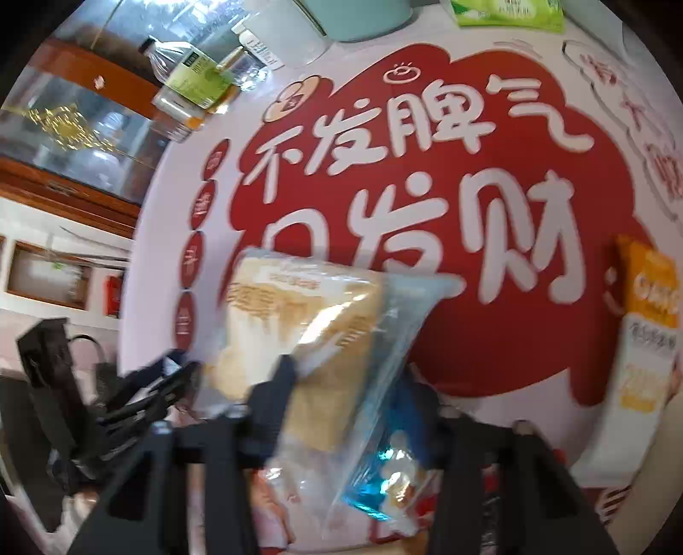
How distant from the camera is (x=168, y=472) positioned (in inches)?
1.83

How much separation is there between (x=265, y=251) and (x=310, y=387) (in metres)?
0.115

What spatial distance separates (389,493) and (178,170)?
48.5 centimetres

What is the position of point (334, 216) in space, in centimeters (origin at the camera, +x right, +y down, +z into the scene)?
(-0.5, -4.9, 16.1)

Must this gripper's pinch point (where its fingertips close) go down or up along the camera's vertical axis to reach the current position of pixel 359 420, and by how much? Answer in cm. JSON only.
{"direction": "down", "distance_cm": 1.9}

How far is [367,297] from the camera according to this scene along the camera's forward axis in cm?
11.0

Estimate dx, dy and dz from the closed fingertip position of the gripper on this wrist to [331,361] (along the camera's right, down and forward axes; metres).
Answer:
(-0.005, -0.008, -0.022)

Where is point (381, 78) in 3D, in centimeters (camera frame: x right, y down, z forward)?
(3.4, -18.5, 16.6)

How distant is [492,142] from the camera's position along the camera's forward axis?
0.118 meters

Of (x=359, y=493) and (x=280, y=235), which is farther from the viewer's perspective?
(x=280, y=235)

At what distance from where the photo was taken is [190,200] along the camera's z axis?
277mm

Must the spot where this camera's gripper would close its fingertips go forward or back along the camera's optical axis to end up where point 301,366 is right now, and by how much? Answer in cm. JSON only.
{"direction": "back", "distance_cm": 1.9}

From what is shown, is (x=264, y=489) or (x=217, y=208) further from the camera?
(x=217, y=208)

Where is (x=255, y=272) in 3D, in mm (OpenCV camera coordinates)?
(-49, -12, 142)

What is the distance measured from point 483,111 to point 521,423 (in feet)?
0.581

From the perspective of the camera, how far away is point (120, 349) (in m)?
0.363

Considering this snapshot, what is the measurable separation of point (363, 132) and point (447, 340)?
0.494 ft

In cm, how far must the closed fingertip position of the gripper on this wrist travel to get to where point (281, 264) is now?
6.3

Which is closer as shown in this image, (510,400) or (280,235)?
(510,400)

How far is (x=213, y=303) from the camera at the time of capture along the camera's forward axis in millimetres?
209

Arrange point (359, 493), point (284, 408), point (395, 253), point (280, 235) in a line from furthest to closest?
point (280, 235) → point (395, 253) → point (359, 493) → point (284, 408)

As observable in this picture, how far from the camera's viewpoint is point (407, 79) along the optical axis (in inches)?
6.06

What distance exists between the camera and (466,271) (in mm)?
118

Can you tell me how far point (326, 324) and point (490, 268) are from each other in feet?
0.273

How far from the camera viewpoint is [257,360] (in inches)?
4.96

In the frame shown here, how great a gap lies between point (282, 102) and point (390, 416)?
0.990 feet

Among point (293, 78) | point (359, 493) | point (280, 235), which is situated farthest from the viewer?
point (293, 78)
